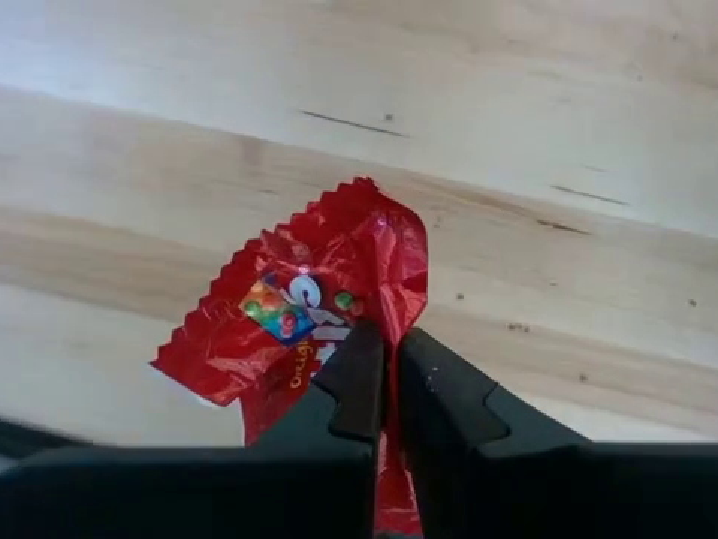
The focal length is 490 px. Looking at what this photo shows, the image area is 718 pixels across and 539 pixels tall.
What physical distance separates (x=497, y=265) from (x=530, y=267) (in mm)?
11

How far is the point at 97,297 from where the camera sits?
0.193 meters

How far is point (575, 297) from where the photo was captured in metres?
0.170

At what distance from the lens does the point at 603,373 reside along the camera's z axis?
0.176m

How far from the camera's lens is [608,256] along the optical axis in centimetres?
16.5

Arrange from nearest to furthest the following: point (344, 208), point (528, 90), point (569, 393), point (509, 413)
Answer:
point (509, 413) < point (344, 208) < point (528, 90) < point (569, 393)

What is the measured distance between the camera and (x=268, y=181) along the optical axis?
0.173 m

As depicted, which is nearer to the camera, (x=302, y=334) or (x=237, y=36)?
(x=302, y=334)

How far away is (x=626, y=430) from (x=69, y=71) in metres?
0.241

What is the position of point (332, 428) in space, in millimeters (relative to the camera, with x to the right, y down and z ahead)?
(-3, 20, 62)

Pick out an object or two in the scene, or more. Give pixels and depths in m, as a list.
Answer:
- red candy (313, 306): 0.118 m

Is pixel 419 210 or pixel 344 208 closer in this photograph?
pixel 344 208

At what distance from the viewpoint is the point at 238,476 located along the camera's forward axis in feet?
0.111

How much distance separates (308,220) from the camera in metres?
0.119

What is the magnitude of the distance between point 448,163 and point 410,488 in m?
0.106

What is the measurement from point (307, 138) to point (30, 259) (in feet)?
0.406

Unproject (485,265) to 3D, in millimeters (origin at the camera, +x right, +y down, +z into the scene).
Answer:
(44, -1, 171)

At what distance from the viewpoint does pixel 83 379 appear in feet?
0.667
